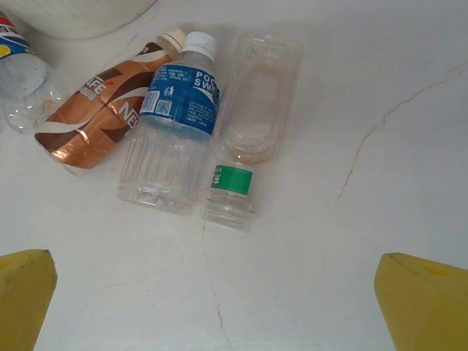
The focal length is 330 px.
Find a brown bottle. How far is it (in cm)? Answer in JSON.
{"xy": [98, 114], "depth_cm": 27.3}
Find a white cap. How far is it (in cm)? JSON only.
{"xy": [200, 41], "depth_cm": 28.6}
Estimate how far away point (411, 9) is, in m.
0.312
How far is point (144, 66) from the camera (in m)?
0.295
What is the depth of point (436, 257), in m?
0.262
